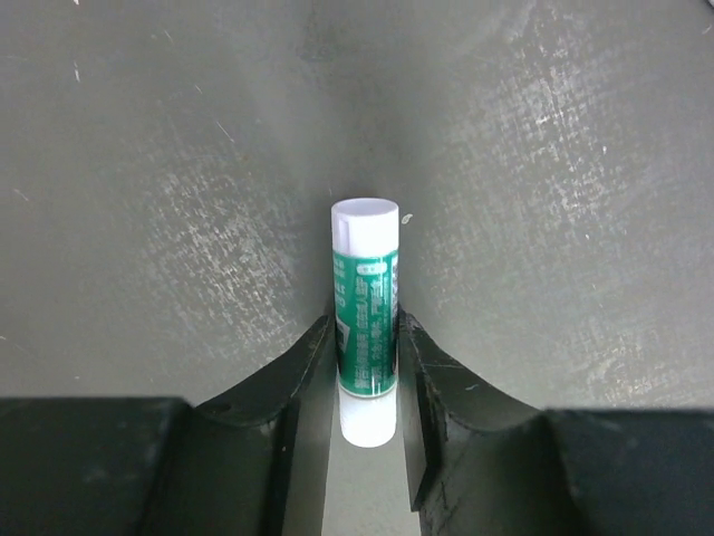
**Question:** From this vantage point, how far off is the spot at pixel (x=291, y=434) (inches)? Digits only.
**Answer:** 2.6

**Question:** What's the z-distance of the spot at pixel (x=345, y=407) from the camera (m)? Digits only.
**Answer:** 0.145

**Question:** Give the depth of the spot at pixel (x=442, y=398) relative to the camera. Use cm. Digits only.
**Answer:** 7.9

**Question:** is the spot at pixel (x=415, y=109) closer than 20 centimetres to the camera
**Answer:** yes

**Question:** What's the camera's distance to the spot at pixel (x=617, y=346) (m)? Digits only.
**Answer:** 0.159

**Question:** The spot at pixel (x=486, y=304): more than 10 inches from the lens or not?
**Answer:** no

